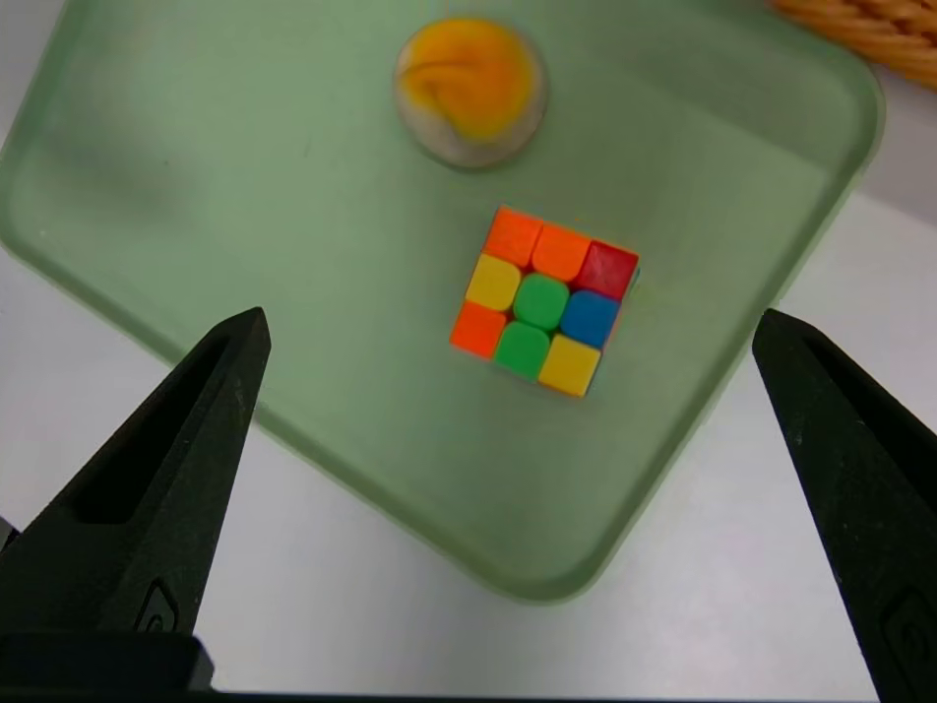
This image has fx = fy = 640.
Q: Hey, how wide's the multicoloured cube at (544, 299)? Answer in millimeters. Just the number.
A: 55
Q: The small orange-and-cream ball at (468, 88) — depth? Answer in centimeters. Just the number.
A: 25.5
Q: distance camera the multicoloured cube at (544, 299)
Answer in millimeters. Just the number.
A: 235
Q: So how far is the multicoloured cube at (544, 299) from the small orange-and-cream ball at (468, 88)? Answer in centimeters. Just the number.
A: 9.3
